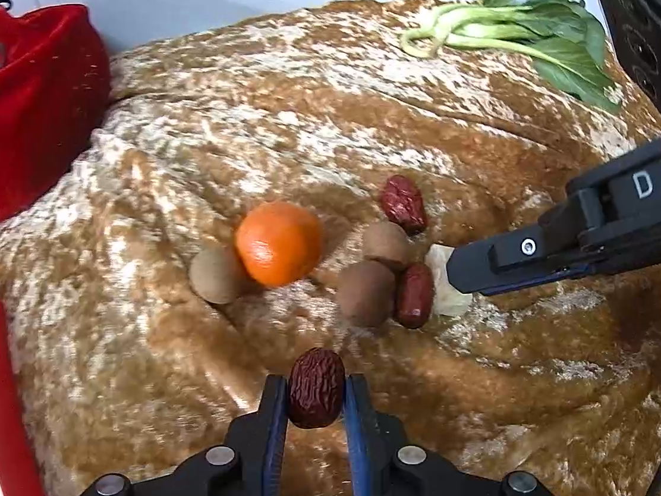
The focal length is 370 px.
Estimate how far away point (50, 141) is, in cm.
15.3
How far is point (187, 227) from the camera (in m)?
0.158
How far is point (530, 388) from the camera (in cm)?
13.3
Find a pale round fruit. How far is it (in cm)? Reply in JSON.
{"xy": [218, 277], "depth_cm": 13.7}
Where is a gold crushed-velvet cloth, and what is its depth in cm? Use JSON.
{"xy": [562, 382], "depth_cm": 13.0}
